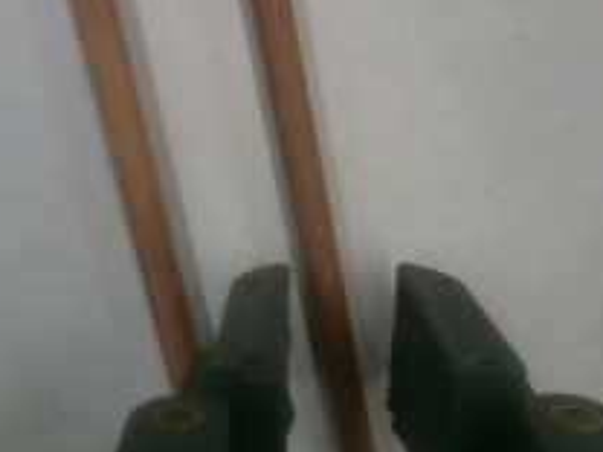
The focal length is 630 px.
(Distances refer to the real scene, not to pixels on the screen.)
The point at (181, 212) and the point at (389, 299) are 4.1cm apart.
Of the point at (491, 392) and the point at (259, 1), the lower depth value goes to the point at (491, 392).
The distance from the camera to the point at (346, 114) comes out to 11.5cm.
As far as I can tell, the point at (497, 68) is 11.7cm from the camera.
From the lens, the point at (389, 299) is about 11.5cm away.
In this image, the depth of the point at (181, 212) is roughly 11.2cm.
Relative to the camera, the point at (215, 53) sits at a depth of 11.3cm.
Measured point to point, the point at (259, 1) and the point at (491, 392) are 7.8cm apart.
